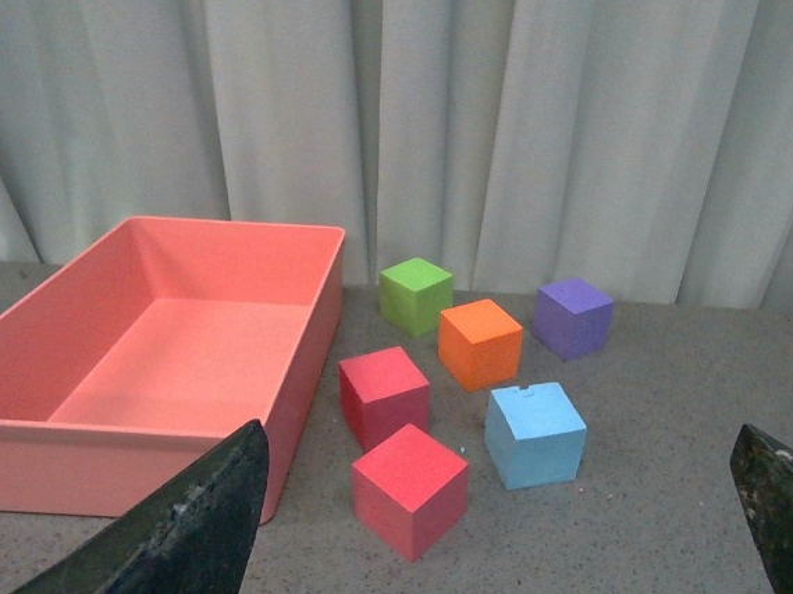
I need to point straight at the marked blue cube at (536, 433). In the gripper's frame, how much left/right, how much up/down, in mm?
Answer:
59 millimetres to the right / 203 millimetres down
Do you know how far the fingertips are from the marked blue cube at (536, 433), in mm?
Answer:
326 millimetres
